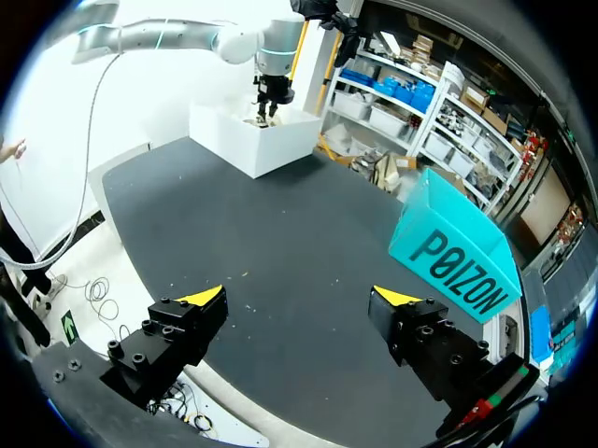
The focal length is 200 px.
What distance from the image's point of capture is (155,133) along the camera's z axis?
1081 millimetres

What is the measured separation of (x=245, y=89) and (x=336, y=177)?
1509mm

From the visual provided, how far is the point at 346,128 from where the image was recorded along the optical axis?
7.543ft

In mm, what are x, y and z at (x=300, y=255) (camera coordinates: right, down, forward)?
(3, 65, 373)

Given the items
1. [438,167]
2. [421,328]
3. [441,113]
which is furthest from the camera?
[438,167]

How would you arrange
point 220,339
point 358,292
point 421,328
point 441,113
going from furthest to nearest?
1. point 441,113
2. point 358,292
3. point 220,339
4. point 421,328

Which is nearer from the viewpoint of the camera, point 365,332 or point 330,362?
point 330,362

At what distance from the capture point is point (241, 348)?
0.229 metres

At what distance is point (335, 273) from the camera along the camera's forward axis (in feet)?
1.183

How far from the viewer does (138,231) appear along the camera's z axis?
12.14 inches

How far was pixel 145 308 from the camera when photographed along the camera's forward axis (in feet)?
0.718

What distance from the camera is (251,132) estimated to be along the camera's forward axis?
0.427m

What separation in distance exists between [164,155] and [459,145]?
2.452 m

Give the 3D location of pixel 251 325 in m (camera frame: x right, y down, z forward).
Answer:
(-0.070, 0.156, 0.259)

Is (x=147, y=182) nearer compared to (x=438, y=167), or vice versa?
(x=147, y=182)

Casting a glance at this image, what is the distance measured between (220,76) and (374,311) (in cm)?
179.8

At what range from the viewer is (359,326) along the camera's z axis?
292mm

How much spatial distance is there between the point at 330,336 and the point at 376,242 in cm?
26.0

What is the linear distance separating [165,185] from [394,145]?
2.353 meters

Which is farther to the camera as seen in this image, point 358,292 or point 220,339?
point 358,292

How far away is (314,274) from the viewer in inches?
13.73

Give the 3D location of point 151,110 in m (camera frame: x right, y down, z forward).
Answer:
(-1.041, -0.783, 0.937)

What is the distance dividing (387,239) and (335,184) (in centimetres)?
22.8
